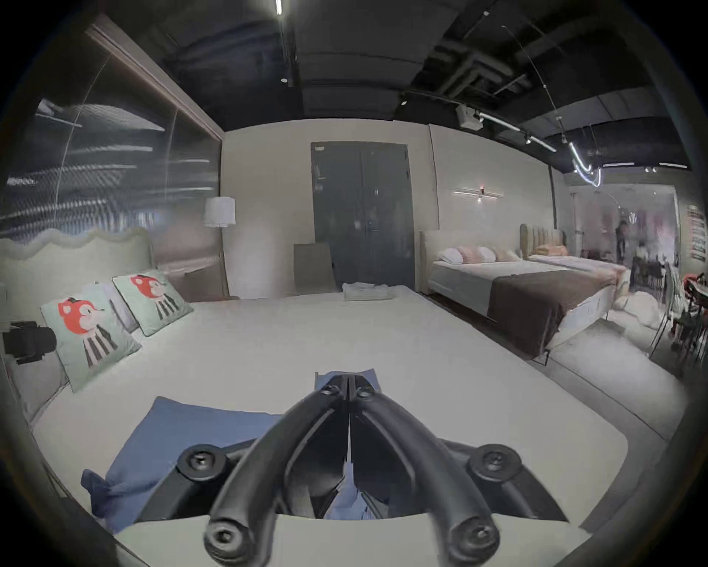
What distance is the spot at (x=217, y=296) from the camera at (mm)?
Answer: About 2381 mm.
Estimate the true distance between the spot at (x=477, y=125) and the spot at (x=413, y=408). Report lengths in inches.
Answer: About 171.7 in.
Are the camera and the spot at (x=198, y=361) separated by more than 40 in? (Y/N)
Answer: N.
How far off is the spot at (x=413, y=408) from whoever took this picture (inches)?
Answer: About 14.9 in.
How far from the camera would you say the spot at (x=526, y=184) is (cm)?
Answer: About 306.0 cm.
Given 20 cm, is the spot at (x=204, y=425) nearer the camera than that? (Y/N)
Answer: N.
